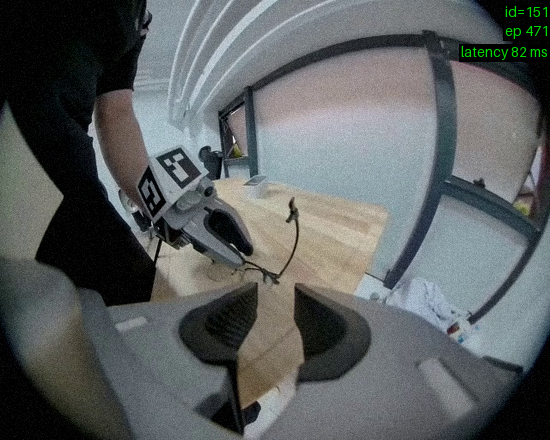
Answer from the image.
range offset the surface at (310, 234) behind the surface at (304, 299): 242 millimeters
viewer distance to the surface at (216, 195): 219 millimeters
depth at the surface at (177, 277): 208 millimeters
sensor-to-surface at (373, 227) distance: 347 millimeters
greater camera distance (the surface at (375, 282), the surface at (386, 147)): the surface at (375, 282)
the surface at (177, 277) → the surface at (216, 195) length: 181 millimeters
